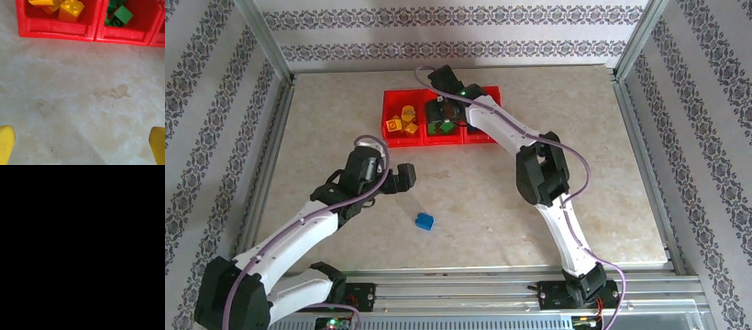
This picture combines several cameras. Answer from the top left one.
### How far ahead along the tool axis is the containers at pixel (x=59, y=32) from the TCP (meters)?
~0.158 meters

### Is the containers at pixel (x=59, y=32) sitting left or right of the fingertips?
Left

